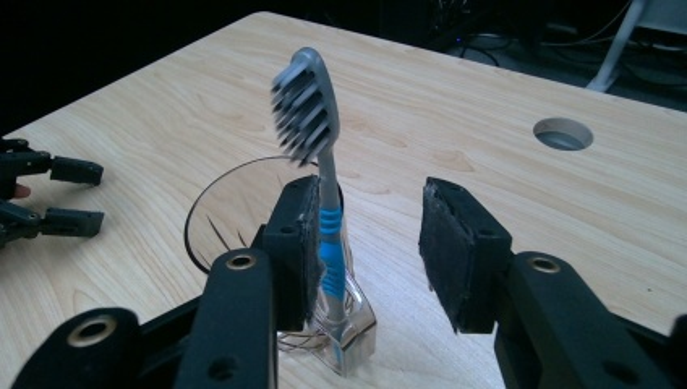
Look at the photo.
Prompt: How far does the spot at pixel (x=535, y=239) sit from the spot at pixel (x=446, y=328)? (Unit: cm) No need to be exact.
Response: around 10 centimetres

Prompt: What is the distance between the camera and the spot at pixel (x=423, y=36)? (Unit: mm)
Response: around 1540 millimetres

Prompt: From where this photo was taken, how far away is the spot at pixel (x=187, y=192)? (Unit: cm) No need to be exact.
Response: around 33 centimetres

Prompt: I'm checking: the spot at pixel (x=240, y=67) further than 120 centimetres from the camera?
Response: no

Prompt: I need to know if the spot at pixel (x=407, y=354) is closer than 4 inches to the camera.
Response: no

